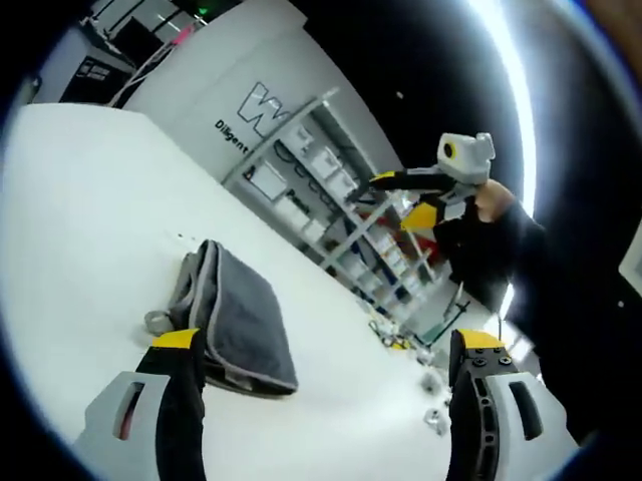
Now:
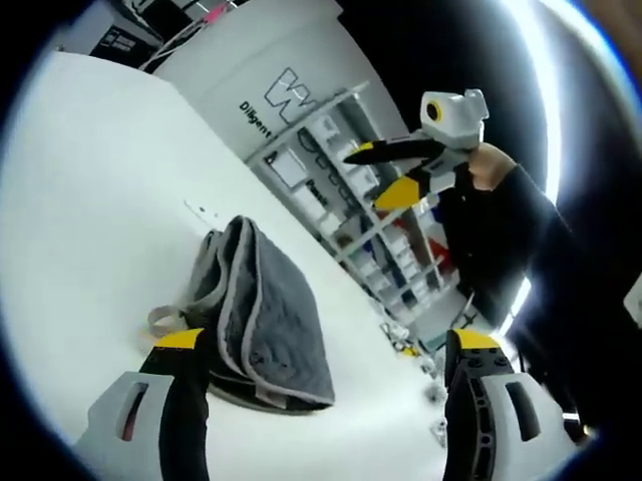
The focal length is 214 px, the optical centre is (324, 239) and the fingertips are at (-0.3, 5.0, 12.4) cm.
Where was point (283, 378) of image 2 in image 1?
[247, 363]
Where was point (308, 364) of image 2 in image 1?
[267, 352]
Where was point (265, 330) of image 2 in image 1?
[225, 324]
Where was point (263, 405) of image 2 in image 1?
[232, 386]
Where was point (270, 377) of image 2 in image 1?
[235, 362]
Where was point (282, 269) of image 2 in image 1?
[242, 277]
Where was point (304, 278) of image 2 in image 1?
[266, 283]
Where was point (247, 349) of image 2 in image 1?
[211, 338]
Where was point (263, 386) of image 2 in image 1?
[231, 369]
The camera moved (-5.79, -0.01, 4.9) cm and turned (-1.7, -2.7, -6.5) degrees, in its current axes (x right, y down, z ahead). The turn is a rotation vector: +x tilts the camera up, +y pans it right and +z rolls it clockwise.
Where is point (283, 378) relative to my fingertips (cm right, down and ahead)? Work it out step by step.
Match in image 1: (247, 363)
Lens distortion: too large to triangulate
Depth ≈ 14.2 cm
Right of the camera ≈ -3.3 cm
Down from the camera ≈ 11.1 cm
Offset = (right, down, depth) - fingertips = (-3.3, 11.1, 14.2) - (-0.3, 5.0, 12.4) = (-3.0, 6.1, 1.8) cm
Between the fingers? no
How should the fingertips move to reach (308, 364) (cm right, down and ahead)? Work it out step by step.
Match in image 1: (267, 352)
Lens distortion: too large to triangulate
Depth ≈ 17.7 cm
Right of the camera ≈ -1.5 cm
Down from the camera ≈ 11.8 cm
Offset = (right, down, depth) - fingertips = (-1.5, 11.8, 17.7) - (-0.3, 5.0, 12.4) = (-1.2, 6.8, 5.3) cm
Between the fingers? no
